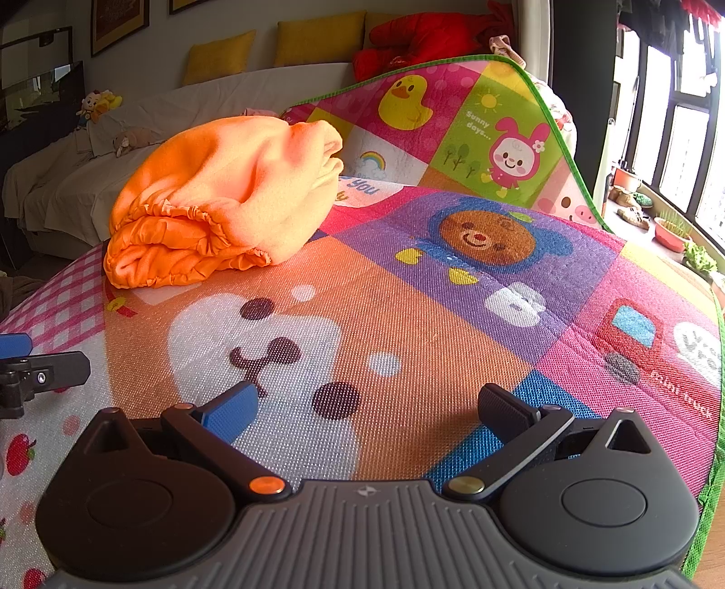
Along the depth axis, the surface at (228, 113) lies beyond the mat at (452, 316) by 983 millimetres.
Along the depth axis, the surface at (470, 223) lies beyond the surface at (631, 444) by 219 millimetres.
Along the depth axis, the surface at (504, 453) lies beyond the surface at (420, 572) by 29 millimetres.
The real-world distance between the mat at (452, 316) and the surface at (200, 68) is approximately 1765 millimetres.
